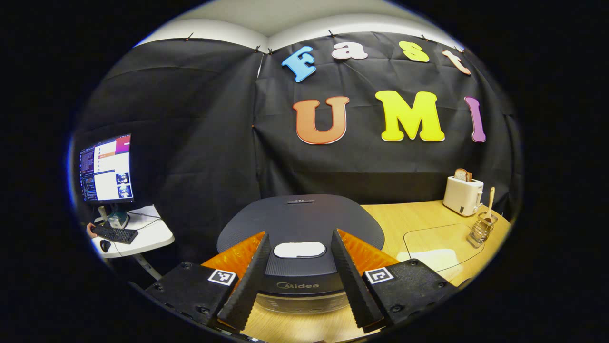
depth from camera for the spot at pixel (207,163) It's about 26.8 inches away.
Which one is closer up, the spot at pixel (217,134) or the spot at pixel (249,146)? The spot at pixel (217,134) sits closer.
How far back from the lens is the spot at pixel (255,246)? Maybe 4.7 inches.
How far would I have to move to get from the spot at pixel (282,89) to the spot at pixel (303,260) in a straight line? They're about 43.5 inches apart.
